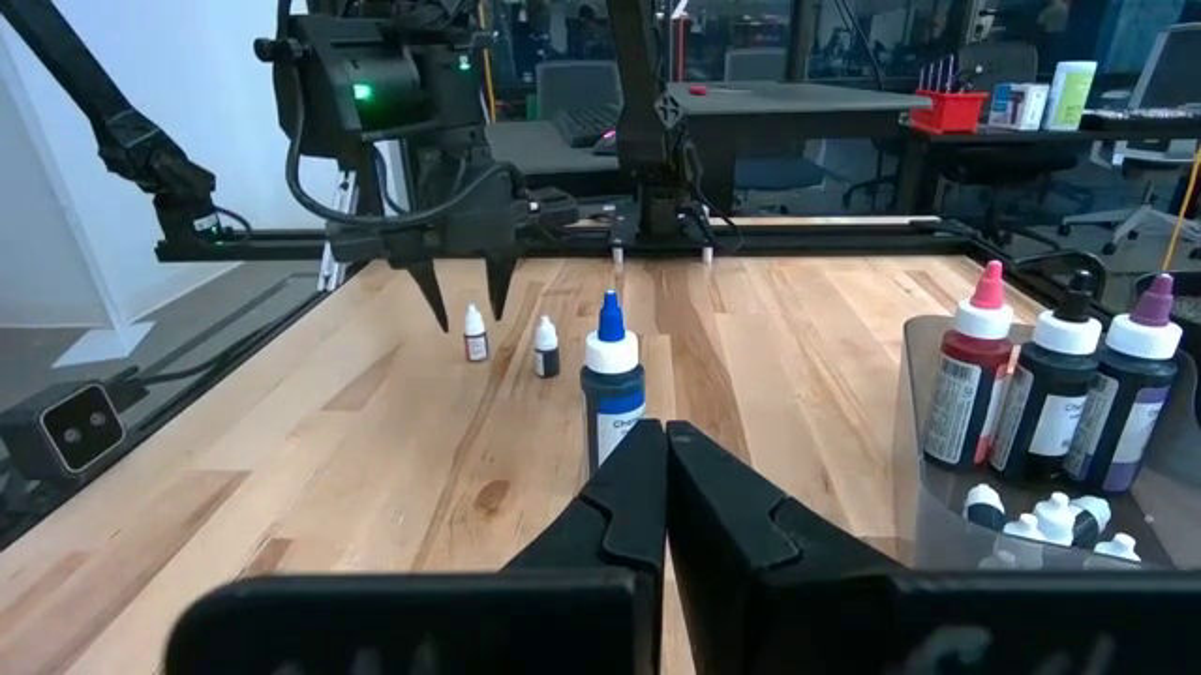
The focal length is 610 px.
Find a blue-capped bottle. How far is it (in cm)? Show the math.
Position in the image: (610, 374)
Edge pixels: (583, 384), (644, 379)
Span in the image = √((644 - 583)² + (384 - 379)²) = 61 px
True span ≈ 3.2 cm
Depth = focal length × true span / span in the image = 610 × 3.2 / 61 = 32.0 cm
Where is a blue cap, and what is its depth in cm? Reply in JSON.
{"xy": [610, 330], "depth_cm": 31.0}
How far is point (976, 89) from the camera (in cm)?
239.7
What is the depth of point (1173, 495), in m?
0.327
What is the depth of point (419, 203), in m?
0.417
